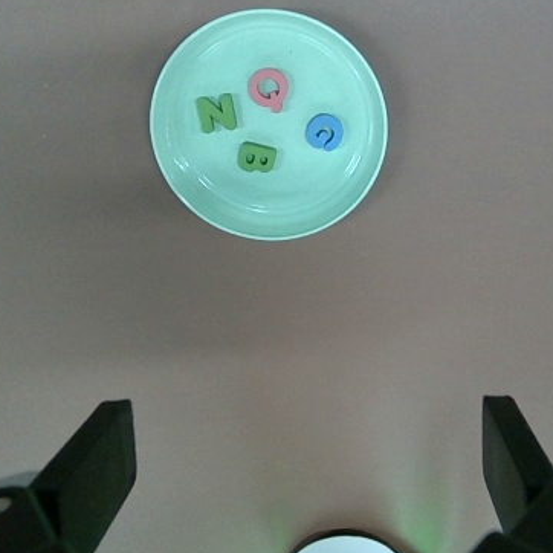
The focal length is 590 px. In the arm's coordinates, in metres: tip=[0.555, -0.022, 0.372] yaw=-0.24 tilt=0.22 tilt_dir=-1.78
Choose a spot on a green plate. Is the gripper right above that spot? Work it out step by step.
Green plate: pixel (269, 124)
Spot straight below the gripper: (326, 123)
Error right in the image ~ -0.049 m
Error up in the image ~ -0.002 m
Image right, in the arm's axes = (cos(yaw), sin(yaw)) = (cos(-0.24), sin(-0.24)) = (0.971, -0.238)
Image up, in the arm's axes = (-sin(yaw), cos(yaw)) = (0.238, 0.971)
Move = error right * image right + error up * image up = -0.049 * (0.971, -0.238) + (-0.002) * (0.238, 0.971) = (-0.048, 0.010) m
Goal = tip + move = (0.555, -0.022) + (-0.048, 0.010) = (0.507, -0.012) m
Distance to move = sqrt((-0.048)**2 + 0.010**2) = 0.049 m
Lined up (within 0.02 m)? 0.049 >= 0.02, so no
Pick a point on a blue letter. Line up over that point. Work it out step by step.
Blue letter: pixel (327, 133)
Spot straight below the gripper: (326, 123)
Error right in the image ~ 0.001 m
Error up in the image ~ -0.010 m
Image right, in the arm's axes = (cos(yaw), sin(yaw)) = (cos(-0.24), sin(-0.24)) = (0.971, -0.238)
Image up, in the arm's axes = (-sin(yaw), cos(yaw)) = (0.238, 0.971)
Move = error right * image right + error up * image up = 0.001 * (0.971, -0.238) + (-0.010) * (0.238, 0.971) = (-0.001, -0.010) m
Goal = tip + move = (0.555, -0.022) + (-0.001, -0.010) = (0.554, -0.032) m
Distance to move = sqrt((-0.001)**2 + (-0.010)**2) = 0.010 m
Lined up to begin with (within 0.02 m)? 0.010 < 0.02, so yes
